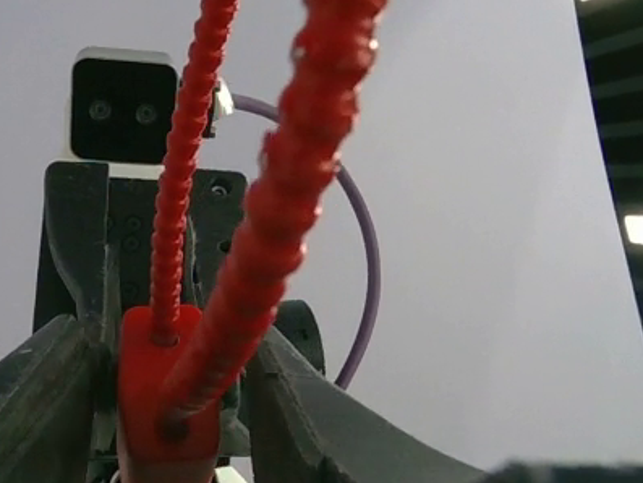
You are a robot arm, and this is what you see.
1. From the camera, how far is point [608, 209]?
Approximately 95.3 cm
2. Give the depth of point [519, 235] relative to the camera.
Approximately 91.5 cm
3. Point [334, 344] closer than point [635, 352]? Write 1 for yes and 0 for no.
1
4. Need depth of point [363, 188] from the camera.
Approximately 84.5 cm
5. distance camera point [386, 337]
Approximately 86.9 cm
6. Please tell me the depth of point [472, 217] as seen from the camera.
Approximately 89.2 cm
